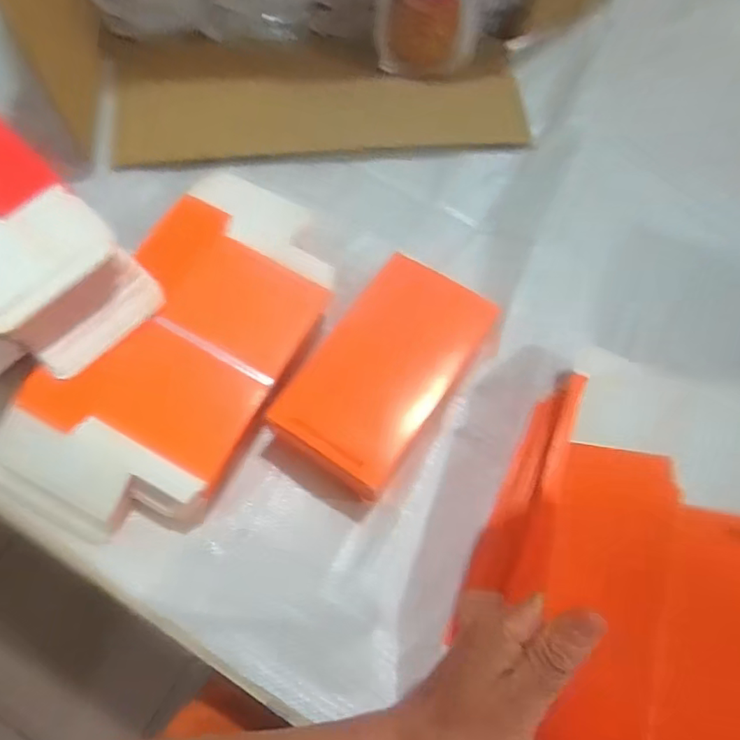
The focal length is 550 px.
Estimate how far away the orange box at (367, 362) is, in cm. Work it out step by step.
Edge pixels: (449, 277), (318, 466)
Real size: about 17.2 cm
Apparent size = sqrt((449 - 318)^2 + (466 - 277)^2) = 230 px
Distance = focal length * real size / apparent size = 550 * 17.2 / 230 = 41.1 cm
